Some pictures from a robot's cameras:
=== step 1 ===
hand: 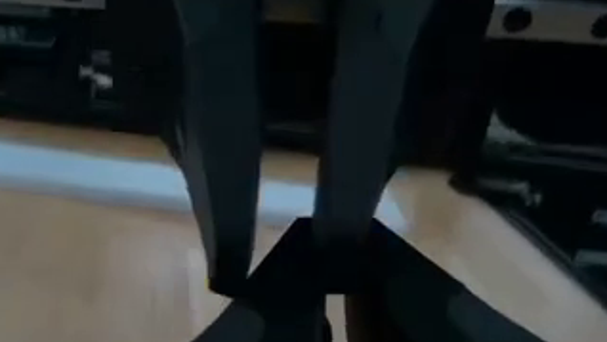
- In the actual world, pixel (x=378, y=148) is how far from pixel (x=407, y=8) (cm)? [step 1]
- Around 2.6 cm, point to point.
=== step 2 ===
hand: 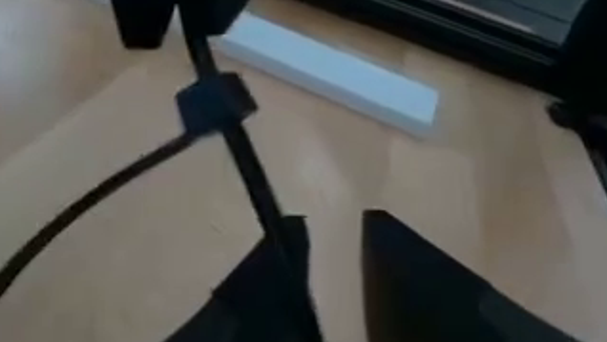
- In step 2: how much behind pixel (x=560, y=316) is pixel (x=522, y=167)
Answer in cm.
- I'd say 10.0 cm.
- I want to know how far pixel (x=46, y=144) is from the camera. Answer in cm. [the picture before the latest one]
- It's 43.8 cm away.
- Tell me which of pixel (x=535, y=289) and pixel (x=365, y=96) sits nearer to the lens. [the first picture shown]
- Should be pixel (x=365, y=96).
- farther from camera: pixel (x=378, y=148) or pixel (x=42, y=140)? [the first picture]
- Pixel (x=42, y=140) is more distant.
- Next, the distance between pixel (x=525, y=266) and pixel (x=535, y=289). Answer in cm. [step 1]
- It's about 3.0 cm.
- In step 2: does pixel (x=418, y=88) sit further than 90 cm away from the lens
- no
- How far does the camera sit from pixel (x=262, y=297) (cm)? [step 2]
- That's 7.4 cm.
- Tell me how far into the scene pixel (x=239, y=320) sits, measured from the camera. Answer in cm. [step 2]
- Maybe 6.8 cm.
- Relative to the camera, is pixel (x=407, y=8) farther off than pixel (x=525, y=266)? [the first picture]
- no
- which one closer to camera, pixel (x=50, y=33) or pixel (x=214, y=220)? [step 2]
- That's pixel (x=214, y=220).
